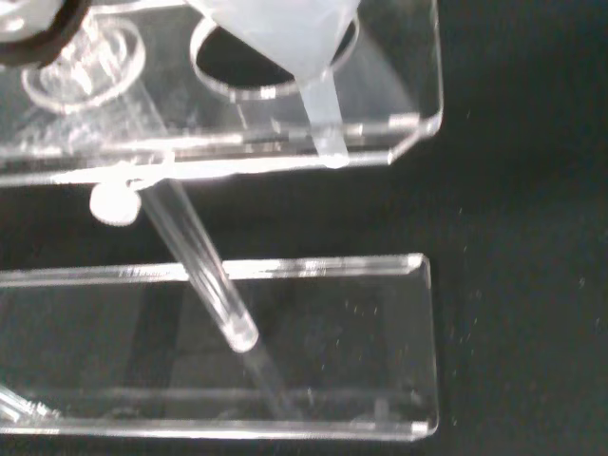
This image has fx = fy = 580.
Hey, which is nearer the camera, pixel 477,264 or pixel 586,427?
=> pixel 586,427
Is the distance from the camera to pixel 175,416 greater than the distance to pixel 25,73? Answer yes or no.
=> yes
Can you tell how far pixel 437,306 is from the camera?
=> 0.309 m
